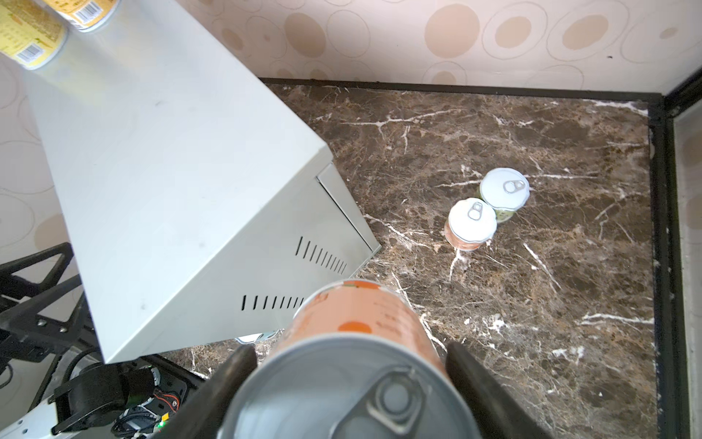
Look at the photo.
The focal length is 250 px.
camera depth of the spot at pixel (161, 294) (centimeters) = 17.2
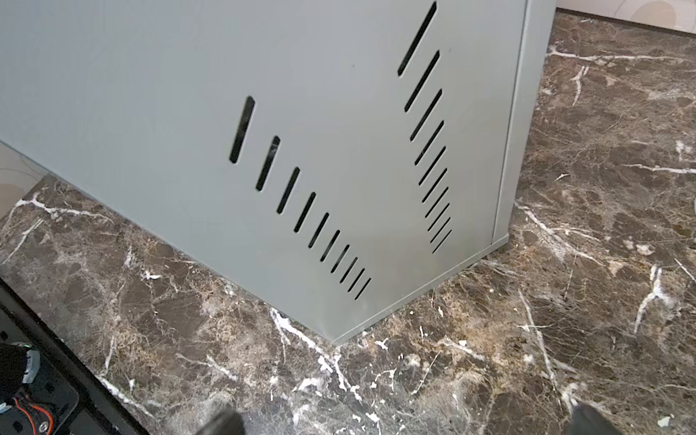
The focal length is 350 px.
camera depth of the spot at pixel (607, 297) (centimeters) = 30.1
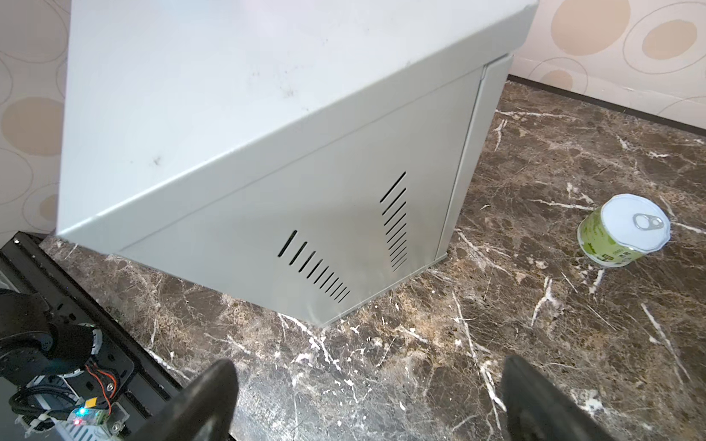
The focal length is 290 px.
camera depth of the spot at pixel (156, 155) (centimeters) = 11.6
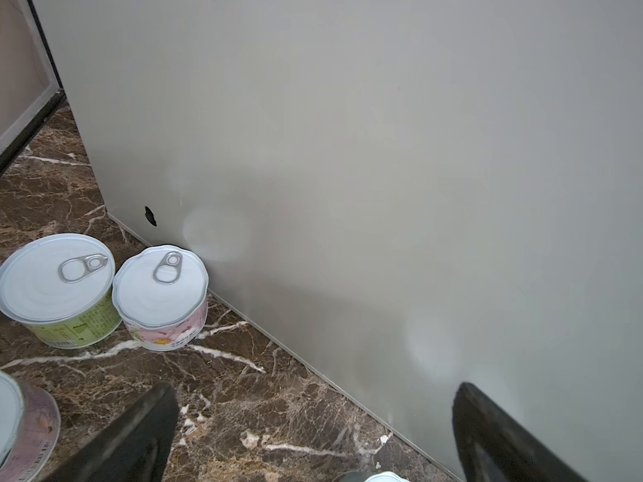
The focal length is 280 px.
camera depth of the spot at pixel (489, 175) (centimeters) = 10.7
